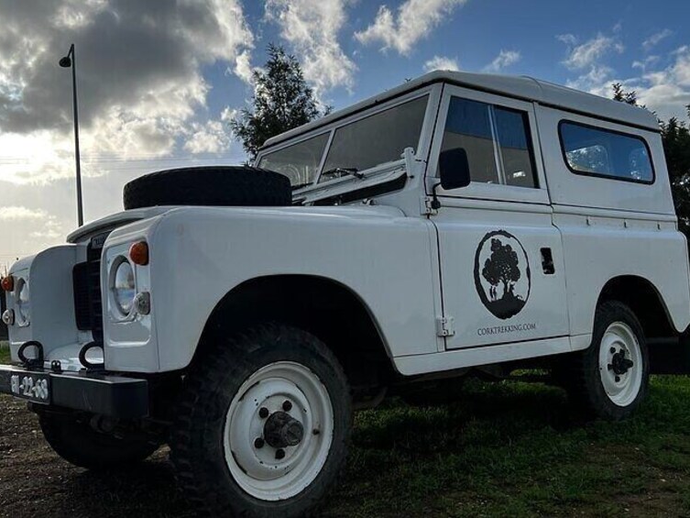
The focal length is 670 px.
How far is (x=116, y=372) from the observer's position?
9.72 feet

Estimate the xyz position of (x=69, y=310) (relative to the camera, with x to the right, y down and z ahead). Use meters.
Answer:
(-1.57, 0.29, 3.84)

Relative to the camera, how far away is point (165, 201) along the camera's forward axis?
3539 mm

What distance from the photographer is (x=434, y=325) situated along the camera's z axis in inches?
145

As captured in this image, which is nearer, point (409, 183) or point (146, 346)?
point (146, 346)

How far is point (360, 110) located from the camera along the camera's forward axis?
4632 millimetres

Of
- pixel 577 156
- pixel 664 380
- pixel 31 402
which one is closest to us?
pixel 31 402

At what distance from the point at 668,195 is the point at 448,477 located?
11.5 feet

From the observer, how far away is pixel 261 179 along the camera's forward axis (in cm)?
360

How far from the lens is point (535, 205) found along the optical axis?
4575 mm

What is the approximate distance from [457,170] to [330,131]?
146 centimetres

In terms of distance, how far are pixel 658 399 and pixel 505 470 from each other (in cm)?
252

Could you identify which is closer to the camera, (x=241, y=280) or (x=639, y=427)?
(x=241, y=280)

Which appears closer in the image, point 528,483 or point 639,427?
point 528,483

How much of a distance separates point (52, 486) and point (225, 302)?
74.4 inches

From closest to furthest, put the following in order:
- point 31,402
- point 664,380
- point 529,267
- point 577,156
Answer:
point 31,402 → point 529,267 → point 577,156 → point 664,380

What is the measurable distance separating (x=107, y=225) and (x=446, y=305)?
189 cm

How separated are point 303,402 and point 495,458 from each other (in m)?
1.49

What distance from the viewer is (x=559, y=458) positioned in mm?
4106

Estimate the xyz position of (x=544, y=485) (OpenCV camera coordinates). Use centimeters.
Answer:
(107, 122, 360)

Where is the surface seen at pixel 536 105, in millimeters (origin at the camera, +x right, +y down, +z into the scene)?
(1385, -1107, 4840)

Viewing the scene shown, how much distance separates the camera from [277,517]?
299 centimetres

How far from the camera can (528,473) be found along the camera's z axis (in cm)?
380
